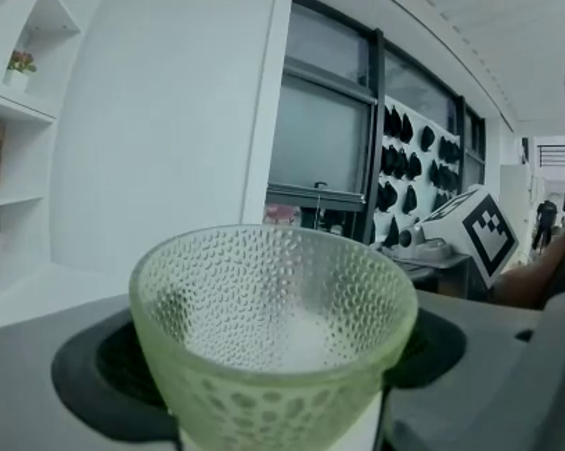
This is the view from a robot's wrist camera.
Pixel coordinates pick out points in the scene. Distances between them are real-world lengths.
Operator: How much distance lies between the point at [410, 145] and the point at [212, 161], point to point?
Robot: 1.82 m
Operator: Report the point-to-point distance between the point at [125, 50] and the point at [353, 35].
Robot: 1.70 m
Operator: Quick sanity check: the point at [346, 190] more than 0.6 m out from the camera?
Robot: Yep
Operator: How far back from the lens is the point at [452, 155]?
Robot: 2.02 m
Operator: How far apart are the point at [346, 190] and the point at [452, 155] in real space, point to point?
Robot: 1.69 m
